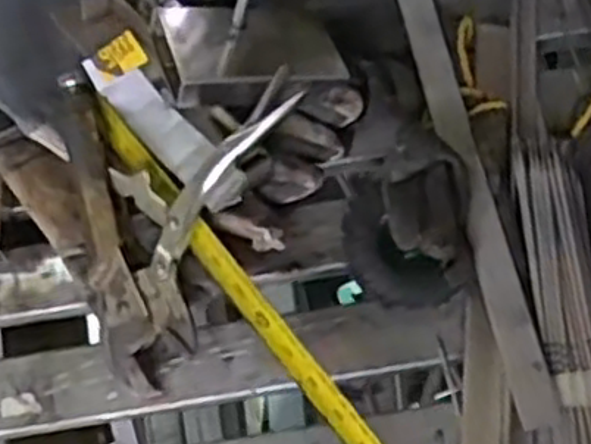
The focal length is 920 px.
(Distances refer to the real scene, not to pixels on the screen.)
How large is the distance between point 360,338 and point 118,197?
0.186 meters

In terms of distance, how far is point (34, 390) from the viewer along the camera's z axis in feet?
1.969

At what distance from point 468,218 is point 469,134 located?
0.068 m

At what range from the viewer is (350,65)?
667 mm

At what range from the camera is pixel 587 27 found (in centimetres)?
69.0

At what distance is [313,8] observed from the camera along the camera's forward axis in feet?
2.271

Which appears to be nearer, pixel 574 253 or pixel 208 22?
pixel 574 253

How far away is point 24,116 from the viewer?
63.5 cm

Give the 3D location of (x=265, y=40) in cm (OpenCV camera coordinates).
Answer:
(-2.2, -13.5, 69.2)

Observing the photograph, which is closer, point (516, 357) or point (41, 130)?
point (516, 357)

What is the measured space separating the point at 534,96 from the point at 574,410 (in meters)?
0.233

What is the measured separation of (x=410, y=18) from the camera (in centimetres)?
68.7

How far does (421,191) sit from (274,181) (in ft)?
0.320

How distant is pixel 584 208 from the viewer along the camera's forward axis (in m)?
0.616

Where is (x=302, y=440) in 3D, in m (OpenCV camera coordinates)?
(0.004, 0.140, 0.589)

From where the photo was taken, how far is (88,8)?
664 millimetres

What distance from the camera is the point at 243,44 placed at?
0.690 metres

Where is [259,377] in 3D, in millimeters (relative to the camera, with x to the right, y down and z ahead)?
(-24, 102, 603)

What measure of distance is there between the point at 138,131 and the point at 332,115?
13.4 centimetres

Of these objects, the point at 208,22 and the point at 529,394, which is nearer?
the point at 529,394

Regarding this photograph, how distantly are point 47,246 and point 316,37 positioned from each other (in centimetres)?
24.9
